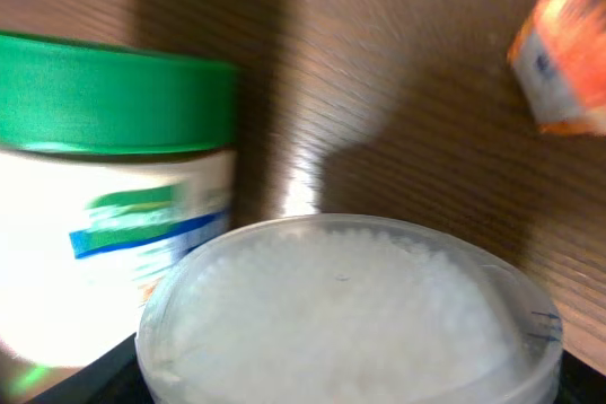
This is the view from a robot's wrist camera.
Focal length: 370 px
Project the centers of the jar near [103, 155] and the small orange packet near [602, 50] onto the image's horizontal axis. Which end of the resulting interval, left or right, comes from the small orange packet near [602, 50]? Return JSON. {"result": "right"}
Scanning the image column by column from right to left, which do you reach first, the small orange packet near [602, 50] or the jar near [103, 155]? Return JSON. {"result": "the small orange packet"}
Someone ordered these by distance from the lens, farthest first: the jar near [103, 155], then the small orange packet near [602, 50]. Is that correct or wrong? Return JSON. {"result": "correct"}
